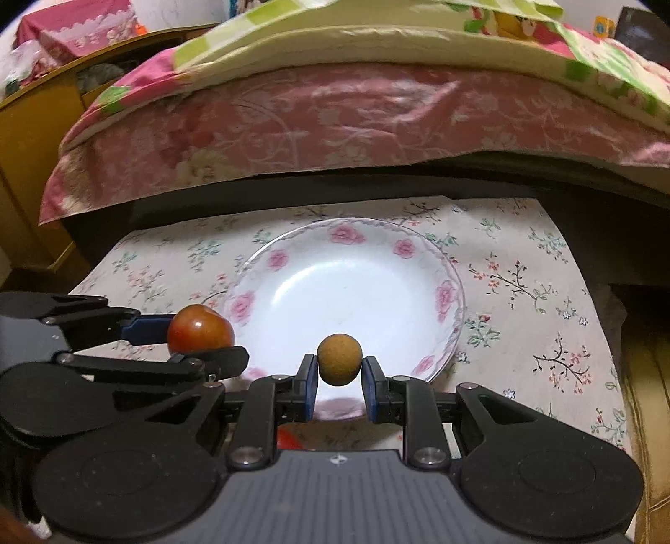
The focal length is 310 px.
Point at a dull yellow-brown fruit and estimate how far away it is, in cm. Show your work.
Location: (338, 354)
Endpoints: (336, 334), (343, 385)
Size in the image = √((343 − 336)² + (385 − 334)²) = 51 px
True size ≈ 2.3 cm
Distance from the camera = focal length × true size / size in the image = 310 × 2.3 / 51 = 14.0 cm
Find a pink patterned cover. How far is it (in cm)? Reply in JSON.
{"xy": [324, 116], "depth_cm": 27.2}
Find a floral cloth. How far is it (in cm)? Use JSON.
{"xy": [531, 340], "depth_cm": 20.9}
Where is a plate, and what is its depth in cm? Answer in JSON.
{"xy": [371, 280], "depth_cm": 26.1}
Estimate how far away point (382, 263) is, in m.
0.268
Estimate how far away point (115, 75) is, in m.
0.656
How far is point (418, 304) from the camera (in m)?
0.236
